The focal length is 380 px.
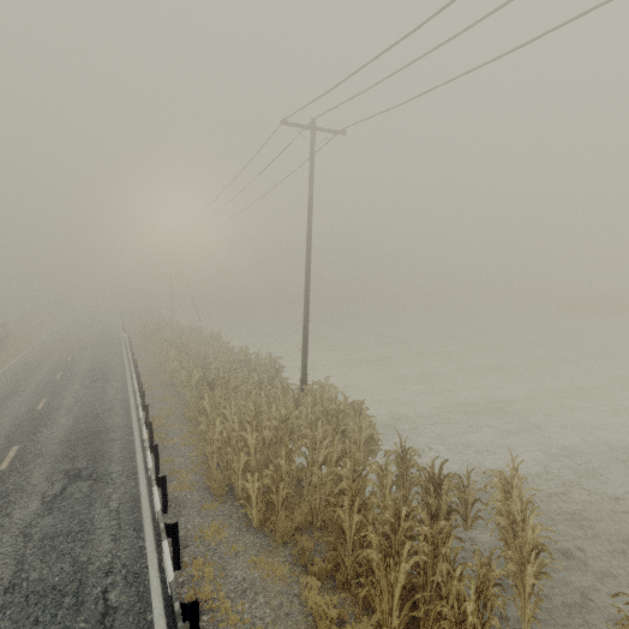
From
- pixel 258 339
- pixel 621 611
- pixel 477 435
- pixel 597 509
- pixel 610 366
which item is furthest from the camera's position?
pixel 258 339

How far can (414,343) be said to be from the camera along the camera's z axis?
34600mm

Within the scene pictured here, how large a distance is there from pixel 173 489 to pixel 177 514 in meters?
1.14

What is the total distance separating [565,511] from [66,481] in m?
12.8

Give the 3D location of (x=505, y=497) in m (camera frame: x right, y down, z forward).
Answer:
(3.82, 3.64, 8.09)

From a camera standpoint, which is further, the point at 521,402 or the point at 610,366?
the point at 610,366

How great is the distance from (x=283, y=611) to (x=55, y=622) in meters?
3.62

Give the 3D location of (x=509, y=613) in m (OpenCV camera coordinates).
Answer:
(3.32, 5.09, 7.03)

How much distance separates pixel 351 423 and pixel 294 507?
11.5ft

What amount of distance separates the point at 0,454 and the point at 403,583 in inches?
507

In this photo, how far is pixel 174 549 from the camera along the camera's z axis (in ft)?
25.0

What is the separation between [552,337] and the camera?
114 feet

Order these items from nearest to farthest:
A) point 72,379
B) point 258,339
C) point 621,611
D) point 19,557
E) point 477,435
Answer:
point 621,611 < point 19,557 < point 477,435 < point 72,379 < point 258,339

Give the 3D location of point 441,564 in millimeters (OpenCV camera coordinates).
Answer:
(1957, 3870, 6320)

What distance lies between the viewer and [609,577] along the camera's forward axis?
307 inches

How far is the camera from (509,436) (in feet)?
46.7

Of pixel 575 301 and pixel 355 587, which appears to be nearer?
pixel 355 587

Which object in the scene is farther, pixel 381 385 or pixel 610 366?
pixel 610 366

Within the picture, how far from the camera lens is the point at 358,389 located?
68.0 ft

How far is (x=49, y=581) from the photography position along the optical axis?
23.5 ft
